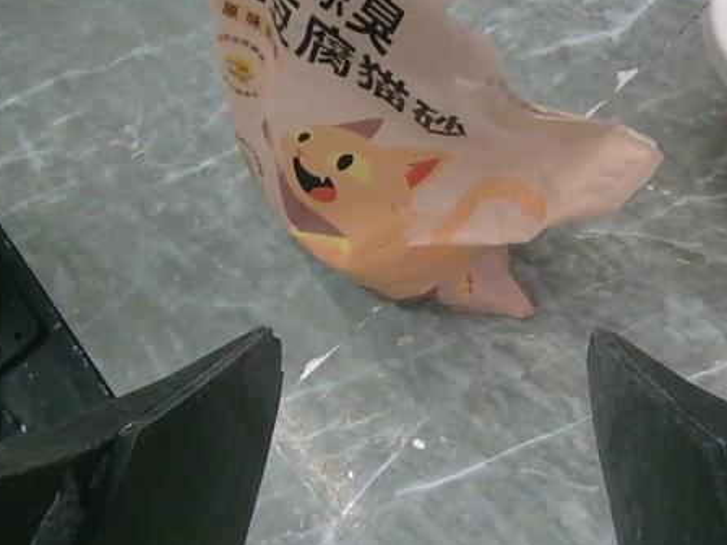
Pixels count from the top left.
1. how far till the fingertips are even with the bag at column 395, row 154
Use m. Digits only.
0.169
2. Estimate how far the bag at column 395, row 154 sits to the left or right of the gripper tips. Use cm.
left by 2.7
